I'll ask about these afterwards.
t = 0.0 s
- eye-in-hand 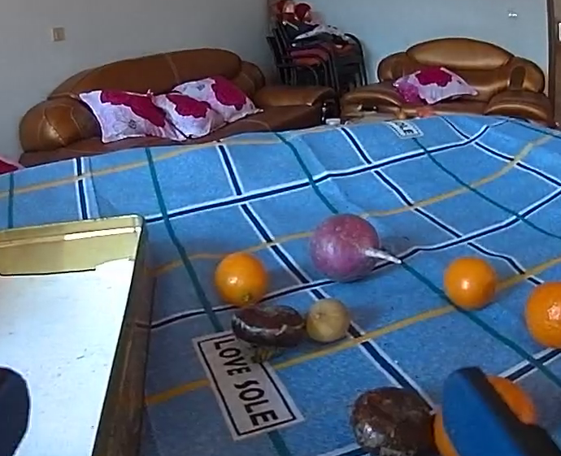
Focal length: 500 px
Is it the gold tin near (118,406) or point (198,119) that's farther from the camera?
Ranking the gold tin near (118,406) and point (198,119) by depth, the farther comes out as point (198,119).
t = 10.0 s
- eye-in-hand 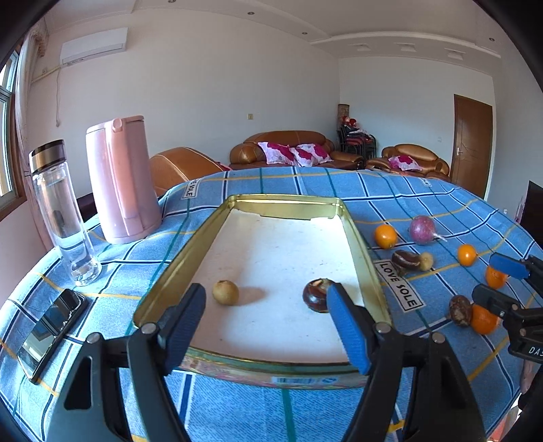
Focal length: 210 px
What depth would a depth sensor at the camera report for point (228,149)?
Point (228,149) sits 2588 mm from the camera.
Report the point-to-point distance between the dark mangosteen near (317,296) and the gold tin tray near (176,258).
The direct distance between the dark mangosteen near (317,296) and the gold tin tray near (176,258) works out to 143 mm.
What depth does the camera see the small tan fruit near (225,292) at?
Along the camera's viewing axis, the small tan fruit near (225,292) is 190 mm out.
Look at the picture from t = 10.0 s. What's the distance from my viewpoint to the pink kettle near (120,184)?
In camera coordinates, the pink kettle near (120,184) has a depth of 247 mm.
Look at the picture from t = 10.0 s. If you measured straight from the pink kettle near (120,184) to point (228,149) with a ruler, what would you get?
The distance from the pink kettle near (120,184) to point (228,149) is 2575 mm.
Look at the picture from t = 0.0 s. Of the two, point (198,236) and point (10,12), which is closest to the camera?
Between point (198,236) and point (10,12), the one more in the foreground is point (198,236).
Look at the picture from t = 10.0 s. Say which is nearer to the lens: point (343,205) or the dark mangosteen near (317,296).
For point (343,205) versus the dark mangosteen near (317,296), closer to the camera is the dark mangosteen near (317,296).
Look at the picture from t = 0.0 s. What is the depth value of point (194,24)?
The camera is separated from point (194,24) by 3604 mm.
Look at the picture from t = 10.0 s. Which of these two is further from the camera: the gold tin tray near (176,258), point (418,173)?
In terms of distance to the camera, between the gold tin tray near (176,258) and point (418,173) the larger belongs to point (418,173).
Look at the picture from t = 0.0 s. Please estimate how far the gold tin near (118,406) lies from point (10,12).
In the real scene, the gold tin near (118,406) and point (10,12) are separated by 2865 mm, point to point.
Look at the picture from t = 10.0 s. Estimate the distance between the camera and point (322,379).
The distance between the camera and point (322,379) comes out to 106 mm.
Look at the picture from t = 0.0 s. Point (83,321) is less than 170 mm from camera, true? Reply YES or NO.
NO
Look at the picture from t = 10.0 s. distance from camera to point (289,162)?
Along the camera's viewing axis, point (289,162) is 2376 mm out.
